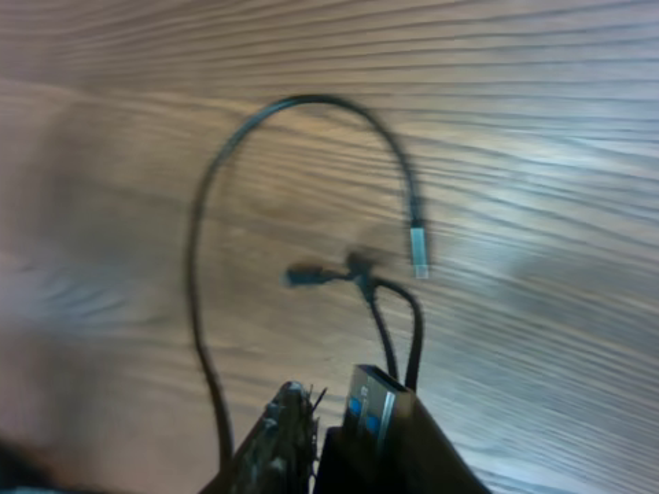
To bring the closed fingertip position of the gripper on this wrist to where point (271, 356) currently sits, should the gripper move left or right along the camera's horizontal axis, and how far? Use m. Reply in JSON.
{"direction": "left", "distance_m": 0.045}

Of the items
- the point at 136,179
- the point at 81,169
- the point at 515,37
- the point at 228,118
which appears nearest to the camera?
the point at 515,37

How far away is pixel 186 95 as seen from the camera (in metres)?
0.318

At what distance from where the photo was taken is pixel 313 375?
0.286 m

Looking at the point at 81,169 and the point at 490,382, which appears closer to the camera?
the point at 490,382

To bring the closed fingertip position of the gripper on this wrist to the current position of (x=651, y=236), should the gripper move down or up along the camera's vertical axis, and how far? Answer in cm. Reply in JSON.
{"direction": "up", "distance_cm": 3.9}

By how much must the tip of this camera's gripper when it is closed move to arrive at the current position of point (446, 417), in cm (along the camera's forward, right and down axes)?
(15.0, 5.9, 6.1)

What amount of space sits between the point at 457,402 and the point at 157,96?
0.954ft

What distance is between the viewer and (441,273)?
0.238 metres

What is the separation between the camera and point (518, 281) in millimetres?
218

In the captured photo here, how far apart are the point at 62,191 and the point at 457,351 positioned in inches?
14.05

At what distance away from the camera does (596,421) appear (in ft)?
0.676

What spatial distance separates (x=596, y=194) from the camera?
0.647 ft

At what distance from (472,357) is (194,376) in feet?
0.691

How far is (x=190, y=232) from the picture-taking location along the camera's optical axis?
328mm

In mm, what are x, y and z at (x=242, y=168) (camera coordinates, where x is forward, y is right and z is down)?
(299, -57, -52)

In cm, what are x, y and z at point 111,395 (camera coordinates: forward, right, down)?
(39.3, -18.4, 12.7)

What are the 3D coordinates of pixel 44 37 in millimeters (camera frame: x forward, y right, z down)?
(392, -240, -177)

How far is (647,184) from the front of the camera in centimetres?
18.7

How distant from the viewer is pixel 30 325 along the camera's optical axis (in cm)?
44.6

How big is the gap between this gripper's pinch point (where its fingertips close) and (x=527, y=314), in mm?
154

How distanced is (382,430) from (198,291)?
0.889 ft

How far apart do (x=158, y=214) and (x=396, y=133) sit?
195 mm

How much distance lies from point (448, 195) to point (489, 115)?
4.5 cm

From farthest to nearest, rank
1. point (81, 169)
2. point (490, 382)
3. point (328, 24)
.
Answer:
point (81, 169)
point (328, 24)
point (490, 382)

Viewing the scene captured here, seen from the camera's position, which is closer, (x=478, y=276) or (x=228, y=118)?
(x=478, y=276)

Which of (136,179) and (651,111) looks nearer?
(651,111)
